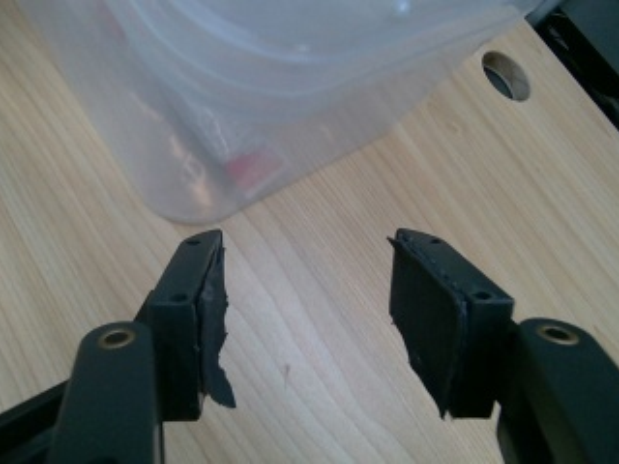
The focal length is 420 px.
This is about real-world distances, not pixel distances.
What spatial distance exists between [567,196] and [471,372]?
29.9cm

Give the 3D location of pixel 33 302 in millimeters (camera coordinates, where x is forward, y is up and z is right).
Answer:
(151, -27, -105)

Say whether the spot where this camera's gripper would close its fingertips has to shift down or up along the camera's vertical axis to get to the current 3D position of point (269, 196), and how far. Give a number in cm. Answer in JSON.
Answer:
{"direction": "up", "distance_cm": 2.5}

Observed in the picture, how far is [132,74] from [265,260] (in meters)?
0.116

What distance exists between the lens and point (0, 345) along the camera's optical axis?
0.464ft

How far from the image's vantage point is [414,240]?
0.096 metres

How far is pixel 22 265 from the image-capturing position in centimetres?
15.3

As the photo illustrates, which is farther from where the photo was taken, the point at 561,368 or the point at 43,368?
the point at 43,368

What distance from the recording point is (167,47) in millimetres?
219

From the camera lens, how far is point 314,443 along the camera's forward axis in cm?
17.7

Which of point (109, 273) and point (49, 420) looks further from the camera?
point (109, 273)

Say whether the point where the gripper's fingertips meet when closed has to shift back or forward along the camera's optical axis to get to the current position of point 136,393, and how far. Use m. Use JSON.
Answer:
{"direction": "back", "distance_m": 0.058}

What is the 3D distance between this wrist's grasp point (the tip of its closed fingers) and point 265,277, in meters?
0.087

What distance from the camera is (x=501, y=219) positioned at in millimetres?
282

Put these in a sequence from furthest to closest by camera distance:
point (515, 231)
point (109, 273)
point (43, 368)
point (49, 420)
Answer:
1. point (515, 231)
2. point (109, 273)
3. point (43, 368)
4. point (49, 420)

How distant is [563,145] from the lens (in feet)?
1.138

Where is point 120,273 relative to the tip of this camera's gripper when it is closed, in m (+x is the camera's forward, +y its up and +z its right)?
(0.055, -0.011, -0.077)

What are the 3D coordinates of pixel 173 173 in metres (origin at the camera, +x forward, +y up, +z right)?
(0.194, 0.028, -0.065)

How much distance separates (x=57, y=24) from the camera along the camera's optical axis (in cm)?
19.7

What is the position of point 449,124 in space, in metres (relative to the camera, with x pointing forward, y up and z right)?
(0.296, 0.074, 0.095)

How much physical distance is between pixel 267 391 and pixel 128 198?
4.09 inches

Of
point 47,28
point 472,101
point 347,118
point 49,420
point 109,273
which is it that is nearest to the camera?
point 49,420

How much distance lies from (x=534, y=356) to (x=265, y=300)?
0.138m

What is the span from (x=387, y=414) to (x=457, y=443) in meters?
0.040

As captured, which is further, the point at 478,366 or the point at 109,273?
the point at 109,273

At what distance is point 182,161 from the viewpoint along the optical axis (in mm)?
199
